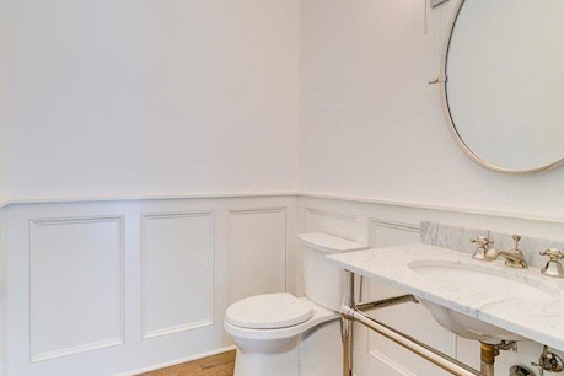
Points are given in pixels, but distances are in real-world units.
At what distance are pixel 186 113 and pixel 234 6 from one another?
0.78m

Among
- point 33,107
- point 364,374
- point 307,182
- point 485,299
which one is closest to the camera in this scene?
point 485,299

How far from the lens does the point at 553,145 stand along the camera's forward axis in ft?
3.85

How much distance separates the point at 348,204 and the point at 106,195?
136 cm

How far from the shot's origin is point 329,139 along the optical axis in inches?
83.9

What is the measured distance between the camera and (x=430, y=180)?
1552 mm

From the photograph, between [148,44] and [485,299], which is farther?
[148,44]

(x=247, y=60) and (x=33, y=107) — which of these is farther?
(x=247, y=60)

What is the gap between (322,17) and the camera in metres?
2.18

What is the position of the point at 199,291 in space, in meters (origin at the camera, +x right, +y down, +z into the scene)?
(-0.52, 0.65, 2.07)

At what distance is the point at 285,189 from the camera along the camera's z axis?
2.39 meters

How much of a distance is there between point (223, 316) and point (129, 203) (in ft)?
3.04

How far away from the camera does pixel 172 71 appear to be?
6.39 ft

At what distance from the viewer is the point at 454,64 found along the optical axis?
4.71 feet

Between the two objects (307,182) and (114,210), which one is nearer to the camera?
(114,210)

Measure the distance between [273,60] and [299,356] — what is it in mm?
1834

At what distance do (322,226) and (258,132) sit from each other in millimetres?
755

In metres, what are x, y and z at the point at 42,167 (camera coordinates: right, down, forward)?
(-1.24, -0.11, 1.64)

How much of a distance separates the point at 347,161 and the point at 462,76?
2.44 ft

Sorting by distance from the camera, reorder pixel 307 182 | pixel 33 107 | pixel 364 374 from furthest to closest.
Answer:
1. pixel 307 182
2. pixel 364 374
3. pixel 33 107

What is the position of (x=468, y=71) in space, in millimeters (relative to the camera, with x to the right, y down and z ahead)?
(728, -460, 1396)

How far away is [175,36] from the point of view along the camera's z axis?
1.95 metres

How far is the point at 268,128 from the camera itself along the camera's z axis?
230 centimetres
